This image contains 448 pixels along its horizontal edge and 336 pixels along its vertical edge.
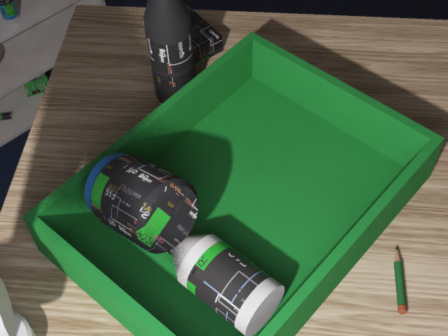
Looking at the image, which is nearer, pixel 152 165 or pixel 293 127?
pixel 152 165

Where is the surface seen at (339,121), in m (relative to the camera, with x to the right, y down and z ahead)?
(0.156, -0.063, 0.880)

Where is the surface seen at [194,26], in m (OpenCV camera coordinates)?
(-0.044, -0.213, 0.982)

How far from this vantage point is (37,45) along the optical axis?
1945 mm

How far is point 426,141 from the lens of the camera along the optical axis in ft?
2.591

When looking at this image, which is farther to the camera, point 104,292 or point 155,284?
point 155,284

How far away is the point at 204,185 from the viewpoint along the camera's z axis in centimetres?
83.8

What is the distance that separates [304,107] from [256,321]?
342mm

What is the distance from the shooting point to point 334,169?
0.849 metres

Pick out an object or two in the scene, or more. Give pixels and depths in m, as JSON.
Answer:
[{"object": "pen", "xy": [400, 284], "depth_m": 0.739}, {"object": "bottle", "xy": [227, 281], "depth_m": 0.683}]

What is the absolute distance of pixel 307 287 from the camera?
668 millimetres

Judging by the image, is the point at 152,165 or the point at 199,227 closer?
the point at 152,165

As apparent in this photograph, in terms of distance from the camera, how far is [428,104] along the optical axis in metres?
0.916

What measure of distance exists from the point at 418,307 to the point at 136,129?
39.1cm

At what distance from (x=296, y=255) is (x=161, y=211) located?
0.187 meters

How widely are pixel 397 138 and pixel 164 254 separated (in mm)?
323

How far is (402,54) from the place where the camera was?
0.978 meters

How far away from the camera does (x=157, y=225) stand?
68.1 cm
